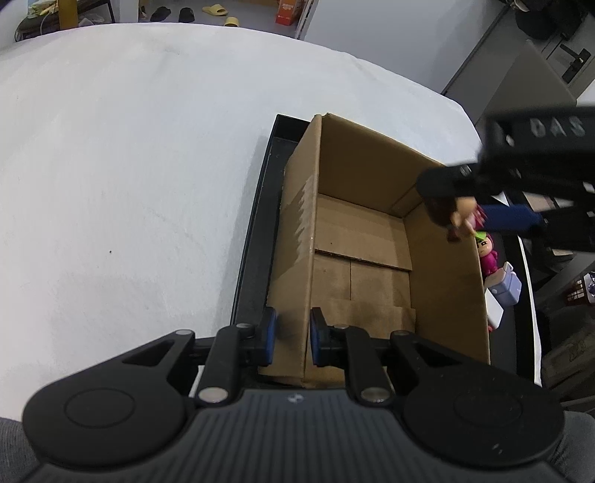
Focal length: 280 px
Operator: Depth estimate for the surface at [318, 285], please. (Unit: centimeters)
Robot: 22.9 centimeters
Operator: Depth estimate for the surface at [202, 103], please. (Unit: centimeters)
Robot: 30.8 centimeters
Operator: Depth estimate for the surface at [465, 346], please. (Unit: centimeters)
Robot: 17.1 centimeters
